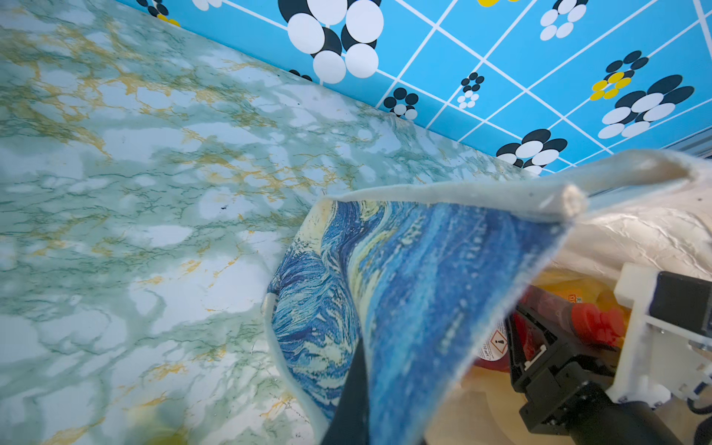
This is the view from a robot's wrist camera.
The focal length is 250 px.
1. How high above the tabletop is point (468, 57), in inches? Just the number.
5.6
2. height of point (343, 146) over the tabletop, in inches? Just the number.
0.0
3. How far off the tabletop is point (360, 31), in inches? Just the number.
4.0
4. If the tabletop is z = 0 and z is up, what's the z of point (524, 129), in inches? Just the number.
3.2
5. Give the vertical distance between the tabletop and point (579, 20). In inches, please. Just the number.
10.0
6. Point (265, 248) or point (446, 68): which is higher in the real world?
point (446, 68)
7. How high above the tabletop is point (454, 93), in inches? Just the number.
3.3
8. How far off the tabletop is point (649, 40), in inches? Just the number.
11.3
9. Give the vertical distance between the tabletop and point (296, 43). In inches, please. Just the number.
1.9
